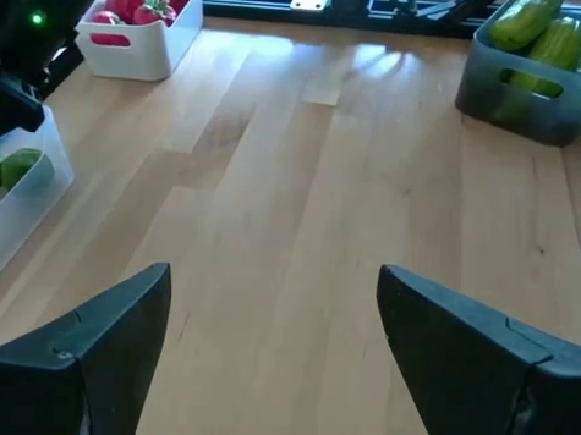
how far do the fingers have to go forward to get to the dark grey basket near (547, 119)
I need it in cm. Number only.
32.1
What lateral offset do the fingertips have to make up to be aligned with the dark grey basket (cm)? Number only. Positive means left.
-31.2
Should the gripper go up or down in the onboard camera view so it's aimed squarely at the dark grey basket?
up
